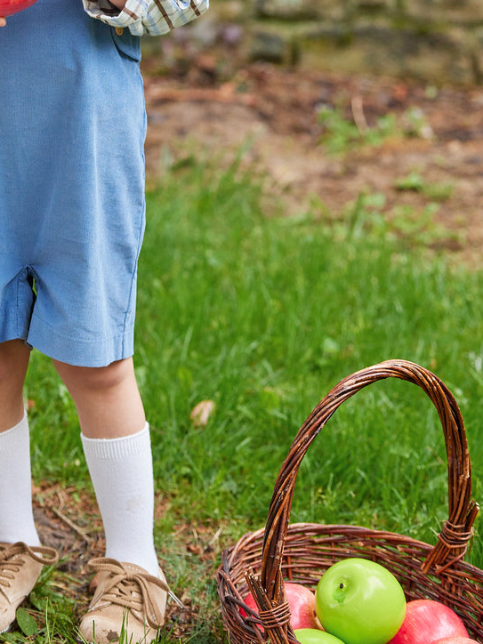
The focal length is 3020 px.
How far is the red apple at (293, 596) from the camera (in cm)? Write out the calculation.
Endpoints: (243, 600), (315, 600)
Physical size ≈ 6.5 cm
Apparent size = 315 - 243 = 72 px
Distance = focal length × physical size / apparent size = 3020 × 6.5 / 72 = 272.6 cm
